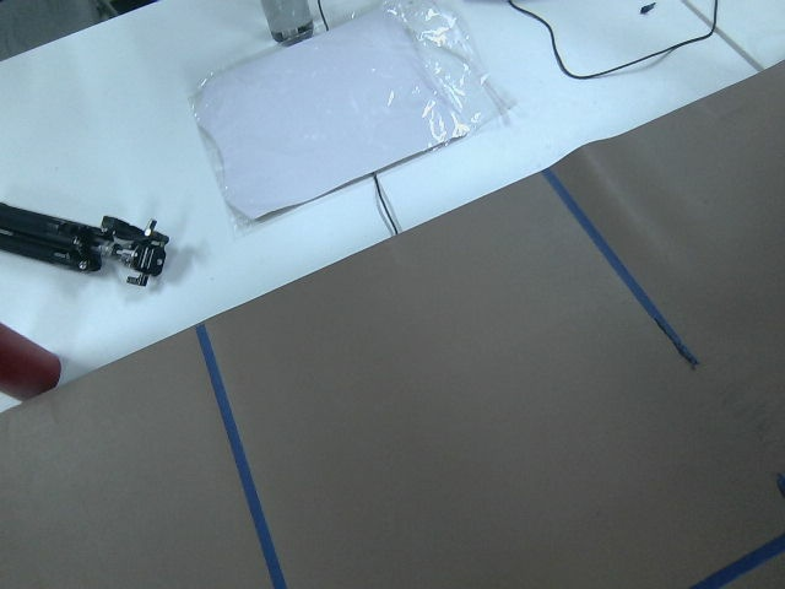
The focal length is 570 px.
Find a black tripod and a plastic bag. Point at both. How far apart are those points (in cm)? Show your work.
Black tripod: pixel (85, 244), depth ≈ 73.4 cm
Plastic bag: pixel (331, 111), depth ≈ 83.1 cm
Gap across the image ≈ 36.9 cm
Depth gap = 83.1 - 73.4 = 9.7 cm
Straight-line distance = √(gap across the image² + depth gap²) = √(36.9² + 9.7²) = 38.2 cm
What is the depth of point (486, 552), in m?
0.461
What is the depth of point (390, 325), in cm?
56.0
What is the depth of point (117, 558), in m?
0.488
